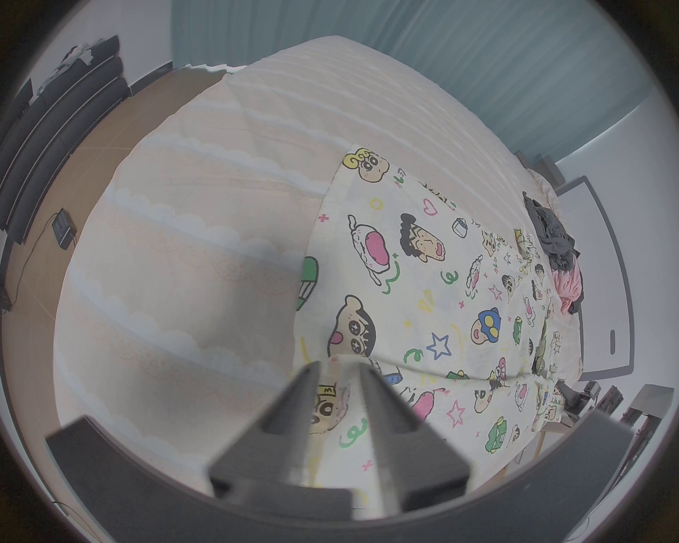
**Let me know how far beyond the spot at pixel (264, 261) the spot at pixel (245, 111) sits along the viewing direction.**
about 3.4 centimetres

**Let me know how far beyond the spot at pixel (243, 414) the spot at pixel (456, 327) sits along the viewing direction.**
about 6.9 centimetres

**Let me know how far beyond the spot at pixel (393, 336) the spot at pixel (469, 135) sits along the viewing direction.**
about 26.8 centimetres

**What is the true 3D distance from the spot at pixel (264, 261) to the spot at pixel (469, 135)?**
about 66.2 centimetres

